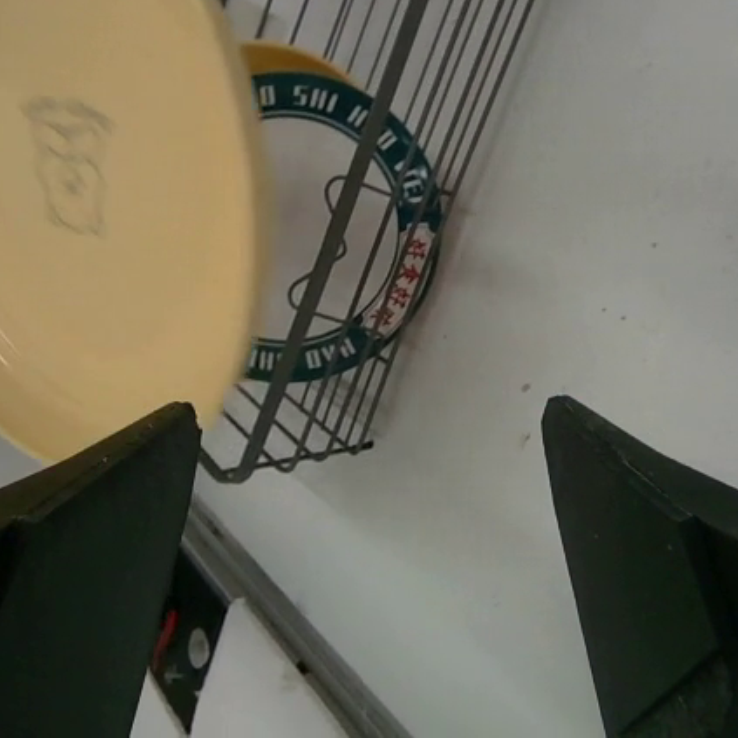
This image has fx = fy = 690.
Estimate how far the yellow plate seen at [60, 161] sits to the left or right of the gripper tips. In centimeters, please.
From here, 10.6 centimeters left.
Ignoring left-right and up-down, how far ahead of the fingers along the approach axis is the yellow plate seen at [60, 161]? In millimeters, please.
109 millimeters from the fingertips.
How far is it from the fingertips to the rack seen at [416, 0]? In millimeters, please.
That's about 244 millimeters.
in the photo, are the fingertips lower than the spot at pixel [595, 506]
No.
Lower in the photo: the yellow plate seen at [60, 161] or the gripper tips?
The gripper tips are lower in the photo.
